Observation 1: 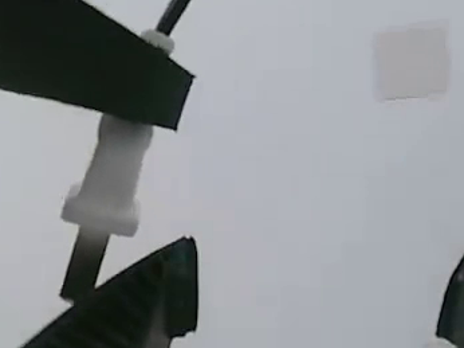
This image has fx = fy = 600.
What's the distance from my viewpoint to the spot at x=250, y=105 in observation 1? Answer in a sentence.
I'd estimate 0.502m.
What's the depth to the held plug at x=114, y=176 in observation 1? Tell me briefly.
0.110m or so.
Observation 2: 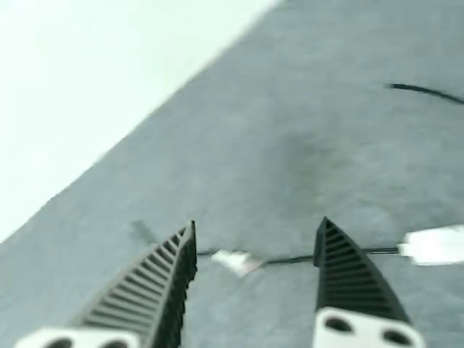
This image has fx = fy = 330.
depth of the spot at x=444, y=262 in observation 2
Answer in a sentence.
I'd say 0.305m.
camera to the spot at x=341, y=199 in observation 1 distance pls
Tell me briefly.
0.478m, roughly.
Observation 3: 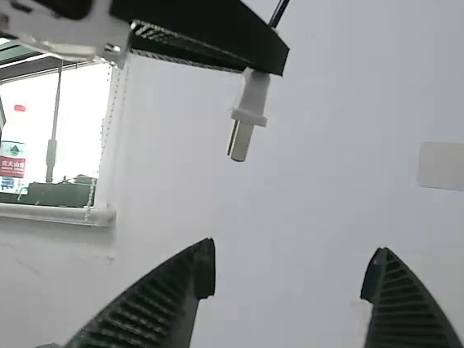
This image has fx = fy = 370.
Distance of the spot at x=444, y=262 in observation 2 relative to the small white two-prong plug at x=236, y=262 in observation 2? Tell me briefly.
Approximately 0.199m.
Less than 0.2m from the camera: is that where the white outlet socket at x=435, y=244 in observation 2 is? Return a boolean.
False
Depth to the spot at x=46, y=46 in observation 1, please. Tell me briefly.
Maybe 0.088m.
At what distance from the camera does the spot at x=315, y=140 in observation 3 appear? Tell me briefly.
Roughly 0.513m from the viewpoint.
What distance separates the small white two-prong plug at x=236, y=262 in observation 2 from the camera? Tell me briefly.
Maybe 0.353m.
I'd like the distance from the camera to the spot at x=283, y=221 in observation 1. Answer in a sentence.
The depth is 0.498m.
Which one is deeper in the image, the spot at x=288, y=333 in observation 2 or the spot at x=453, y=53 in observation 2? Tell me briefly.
Probably the spot at x=453, y=53 in observation 2.
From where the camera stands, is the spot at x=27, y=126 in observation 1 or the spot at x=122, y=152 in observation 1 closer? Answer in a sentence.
Pretty sure it's the spot at x=122, y=152 in observation 1.
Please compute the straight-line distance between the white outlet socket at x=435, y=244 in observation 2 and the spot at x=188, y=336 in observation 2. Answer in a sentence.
My estimate is 0.258m.
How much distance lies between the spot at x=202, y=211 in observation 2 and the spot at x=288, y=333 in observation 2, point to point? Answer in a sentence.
I'd say 0.158m.
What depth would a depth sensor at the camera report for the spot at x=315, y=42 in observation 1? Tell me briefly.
Depth: 0.479m.
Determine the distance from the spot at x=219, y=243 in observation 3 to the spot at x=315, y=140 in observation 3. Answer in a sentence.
I'd say 0.220m.
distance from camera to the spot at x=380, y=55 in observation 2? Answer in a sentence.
The depth is 0.405m.
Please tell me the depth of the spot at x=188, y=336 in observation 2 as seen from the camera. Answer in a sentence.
The camera is 0.337m from the spot at x=188, y=336 in observation 2.
